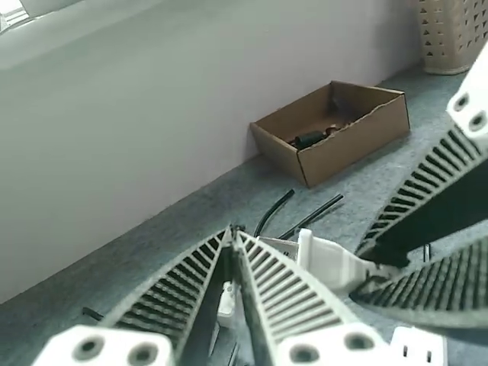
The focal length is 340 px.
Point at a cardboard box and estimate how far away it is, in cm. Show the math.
Location: (371, 113)
Edges: (271, 160), (402, 93)
Size in the image = √((402 − 271)² + (160 − 93)²) = 147 px
True size ≈ 17.8 cm
Distance = focal length × true size / size in the image = 340 × 17.8 / 147 = 41.2 cm
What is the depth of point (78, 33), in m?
0.386
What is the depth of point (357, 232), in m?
0.311
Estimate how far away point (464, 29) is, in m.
0.465
